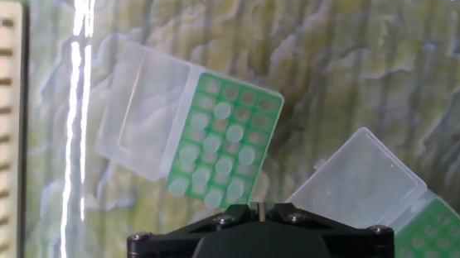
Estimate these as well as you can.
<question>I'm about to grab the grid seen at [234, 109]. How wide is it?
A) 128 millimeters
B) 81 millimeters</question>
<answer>B</answer>
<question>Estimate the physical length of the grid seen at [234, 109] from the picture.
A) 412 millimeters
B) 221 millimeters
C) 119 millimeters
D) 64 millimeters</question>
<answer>C</answer>
